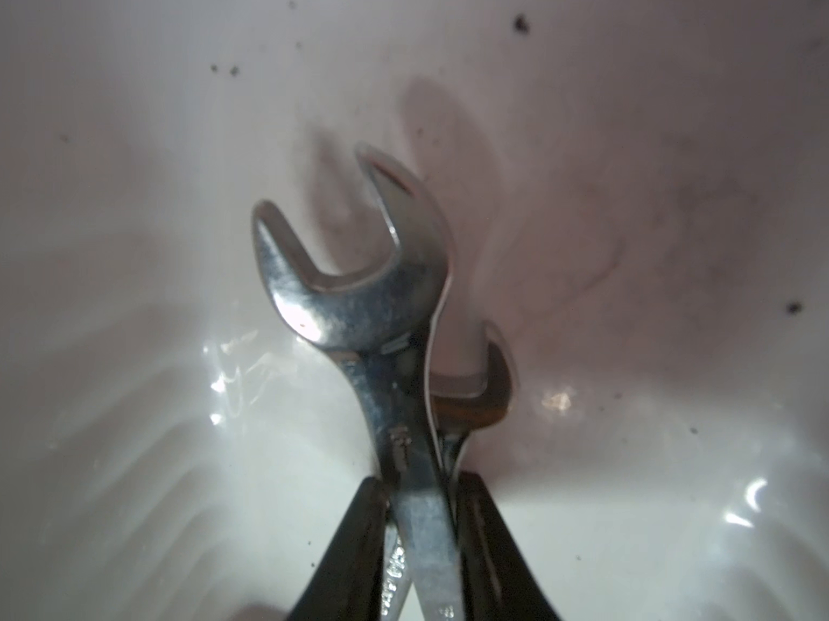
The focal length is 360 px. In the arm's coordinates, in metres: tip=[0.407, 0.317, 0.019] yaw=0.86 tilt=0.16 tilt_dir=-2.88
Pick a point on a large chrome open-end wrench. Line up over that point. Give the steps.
Large chrome open-end wrench: pixel (364, 315)
Where the gripper would land: (419, 500)
Offset right in the picture ≈ -0.009 m
Offset up in the picture ≈ 0.053 m
Picture right, in the arm's axes = (cos(yaw), sin(yaw)) = (cos(0.86), sin(0.86)) = (0.652, 0.758)
Picture up, in the arm's axes = (-sin(yaw), cos(yaw)) = (-0.758, 0.652)
Move = offset right × picture right + offset up × picture up = -0.009 × (0.652, 0.758) + 0.053 × (-0.758, 0.652) = (-0.046, 0.028) m
New position = tip + move = (0.407, 0.317) + (-0.046, 0.028) = (0.361, 0.345) m
Length of the move = √((-0.046)² + 0.028²) = 0.054 m
Lined up before moving (within 0.02 m)? 0.054 ≥ 0.02, so no
